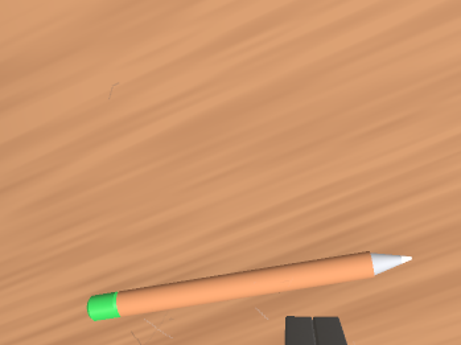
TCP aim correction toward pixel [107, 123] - left: 5.2 cm and up: 4.2 cm
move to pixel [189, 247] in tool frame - left: 3.3 cm, up: 0.5 cm and forward: 3.5 cm
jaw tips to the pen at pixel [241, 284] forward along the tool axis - 2.7 cm
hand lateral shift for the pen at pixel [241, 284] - left: 1.7 cm
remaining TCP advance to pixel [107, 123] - 3.5 cm
